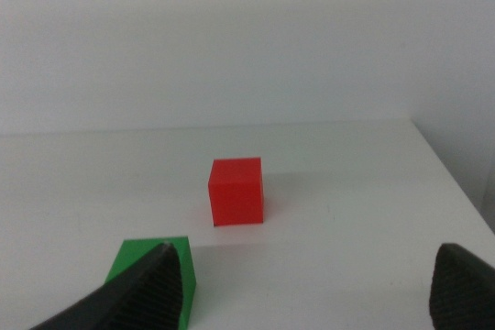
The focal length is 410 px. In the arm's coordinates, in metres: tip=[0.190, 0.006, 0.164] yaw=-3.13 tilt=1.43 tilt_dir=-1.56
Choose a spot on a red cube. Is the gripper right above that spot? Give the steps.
Red cube: at (236, 191)
Going straight down, the gripper lands: below the image
Offset right in the image ~ -0.053 m
Offset up in the image ~ 0.243 m
Image right, in the arm's axes = (cos(yaw), sin(yaw)) = (cos(-3.13), sin(-3.13)) = (-1.000, -0.012)
Image up, in the arm's axes = (-sin(yaw), cos(yaw)) = (0.012, -1.000)
Move = offset right * image right + offset up * image up = -0.053 * (-1.000, -0.012) + 0.243 * (0.012, -1.000) = (0.056, -0.242) m
Goal = tip + move = (0.190, 0.006) + (0.056, -0.242) = (0.246, -0.236) m
Length of the move = sqrt(0.056**2 + (-0.242)**2) = 0.248 m
Lined up (within 0.02 m)? 0.248 >= 0.02, so no
